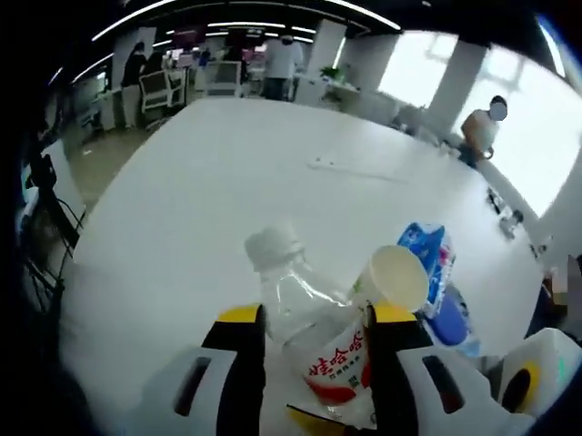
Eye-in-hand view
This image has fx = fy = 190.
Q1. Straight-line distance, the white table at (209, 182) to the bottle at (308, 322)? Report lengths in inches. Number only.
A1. 12

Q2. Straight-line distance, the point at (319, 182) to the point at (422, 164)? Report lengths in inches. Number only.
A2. 21

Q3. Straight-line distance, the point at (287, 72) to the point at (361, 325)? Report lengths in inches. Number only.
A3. 102

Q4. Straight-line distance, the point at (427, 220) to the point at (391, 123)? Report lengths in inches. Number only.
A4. 78

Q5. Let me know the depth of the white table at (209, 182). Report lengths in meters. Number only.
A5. 0.30

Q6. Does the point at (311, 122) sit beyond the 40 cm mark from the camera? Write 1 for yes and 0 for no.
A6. 1

